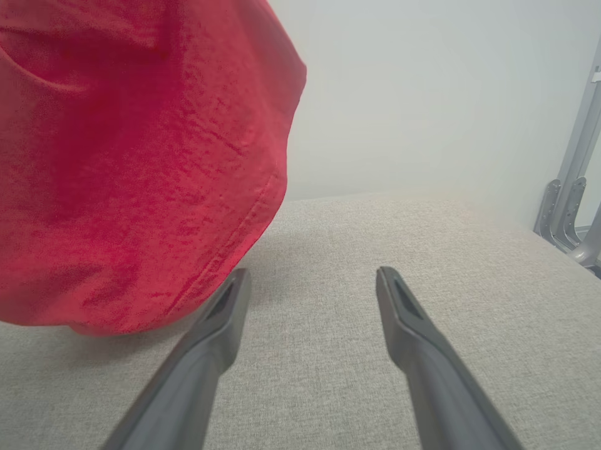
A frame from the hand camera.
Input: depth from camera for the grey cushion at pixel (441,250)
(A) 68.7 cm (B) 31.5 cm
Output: B
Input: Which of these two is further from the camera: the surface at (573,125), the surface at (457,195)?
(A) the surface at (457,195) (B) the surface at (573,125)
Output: B
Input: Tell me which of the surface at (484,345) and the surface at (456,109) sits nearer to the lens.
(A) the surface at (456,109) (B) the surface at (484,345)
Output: B
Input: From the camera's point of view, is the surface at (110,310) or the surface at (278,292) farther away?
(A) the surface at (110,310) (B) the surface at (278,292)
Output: B
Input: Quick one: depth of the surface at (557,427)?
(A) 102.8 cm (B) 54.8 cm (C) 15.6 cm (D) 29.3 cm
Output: C
